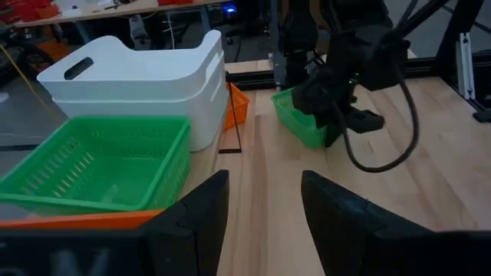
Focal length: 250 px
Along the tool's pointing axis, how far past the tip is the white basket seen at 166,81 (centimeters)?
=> Roughly 15.8cm.
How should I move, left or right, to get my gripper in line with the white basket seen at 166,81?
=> Left.
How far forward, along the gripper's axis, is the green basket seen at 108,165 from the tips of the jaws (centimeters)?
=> Roughly 17.7cm.
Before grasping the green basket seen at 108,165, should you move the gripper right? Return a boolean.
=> False
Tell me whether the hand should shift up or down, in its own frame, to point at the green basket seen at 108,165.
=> Down.
